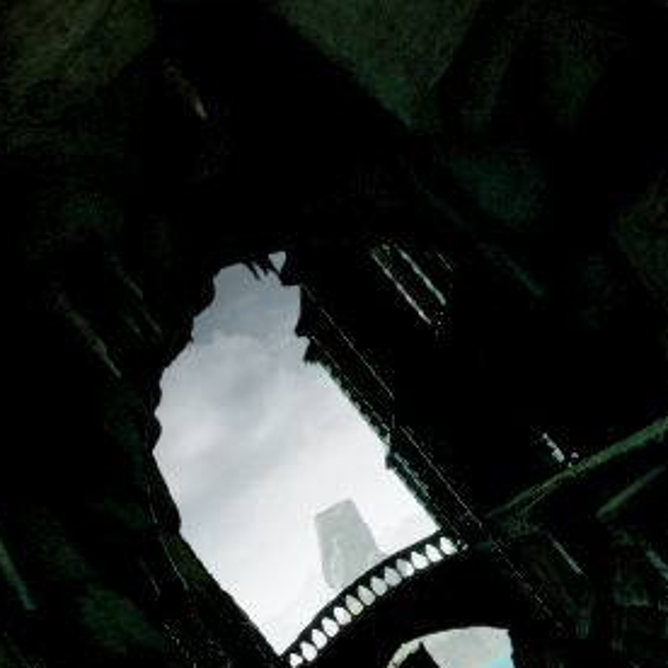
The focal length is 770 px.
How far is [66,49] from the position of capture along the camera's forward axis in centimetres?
1333

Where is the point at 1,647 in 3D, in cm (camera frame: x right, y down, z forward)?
(-465, 441, 1025)

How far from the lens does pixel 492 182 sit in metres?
14.2

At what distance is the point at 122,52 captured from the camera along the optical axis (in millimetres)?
13635

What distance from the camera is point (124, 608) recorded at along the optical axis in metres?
12.1

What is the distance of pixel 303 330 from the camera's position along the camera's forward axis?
32.3 meters

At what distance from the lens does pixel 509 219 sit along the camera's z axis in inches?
562

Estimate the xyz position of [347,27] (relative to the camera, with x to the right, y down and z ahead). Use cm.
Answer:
(23, -480, 1363)

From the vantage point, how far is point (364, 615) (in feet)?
94.9

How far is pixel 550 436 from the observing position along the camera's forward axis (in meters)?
30.5

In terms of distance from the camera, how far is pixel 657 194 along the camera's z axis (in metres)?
12.4
